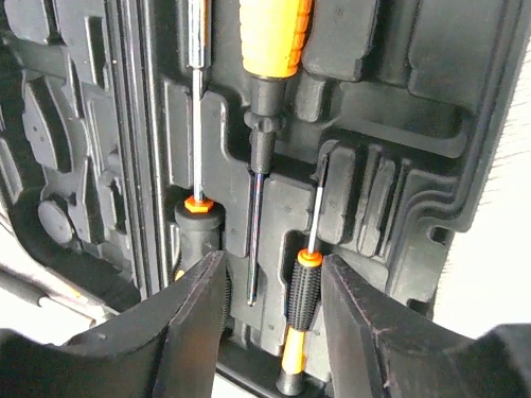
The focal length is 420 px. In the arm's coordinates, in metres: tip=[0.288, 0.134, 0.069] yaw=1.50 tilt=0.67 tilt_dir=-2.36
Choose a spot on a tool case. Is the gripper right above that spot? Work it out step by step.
Tool case: at (68, 42)
Spot straight below the gripper: (314, 225)
Error right in the picture ≈ -0.134 m
Error up in the picture ≈ 0.068 m
Picture right, in the arm's axes = (cos(yaw), sin(yaw)) = (cos(1.50), sin(1.50)) = (0.071, 0.997)
Picture up, in the arm's axes = (-sin(yaw), cos(yaw)) = (-0.997, 0.071)
Move = error right × picture right + error up × picture up = -0.134 × (0.071, 0.997) + 0.068 × (-0.997, 0.071) = (-0.077, -0.129) m
Goal = tip + move = (0.288, 0.134) + (-0.077, -0.129) = (0.211, 0.005) m
Length of the move = √((-0.077)² + (-0.129)²) = 0.150 m
Lined up (within 0.02 m)? 0.150 ≥ 0.02, so no
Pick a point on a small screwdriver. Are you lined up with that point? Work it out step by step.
Small screwdriver: at (306, 281)
Spot straight below the gripper: (314, 225)
Error right in the picture ≈ -0.002 m
Error up in the picture ≈ -0.029 m
Picture right, in the arm's axes = (cos(yaw), sin(yaw)) = (cos(1.50), sin(1.50)) = (0.071, 0.997)
Picture up, in the arm's axes = (-sin(yaw), cos(yaw)) = (-0.997, 0.071)
Move = error right × picture right + error up × picture up = -0.002 × (0.071, 0.997) + (-0.029) × (-0.997, 0.071) = (0.029, -0.004) m
Goal = tip + move = (0.288, 0.134) + (0.029, -0.004) = (0.317, 0.130) m
Length of the move = √(0.029² + (-0.004)²) = 0.029 m
Lined up (within 0.02 m)? 0.029 ≥ 0.02, so no
